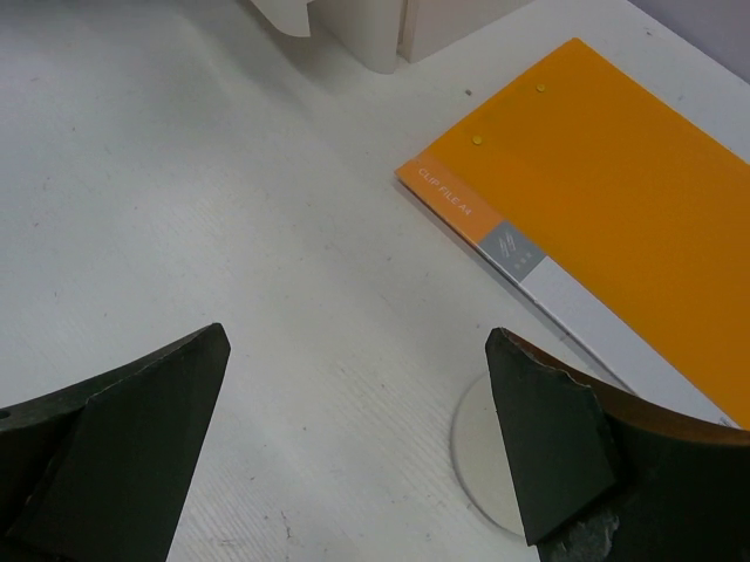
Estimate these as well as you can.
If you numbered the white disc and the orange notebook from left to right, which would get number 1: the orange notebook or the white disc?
the white disc

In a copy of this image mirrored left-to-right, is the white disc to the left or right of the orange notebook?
right

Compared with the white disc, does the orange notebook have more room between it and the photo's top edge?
no

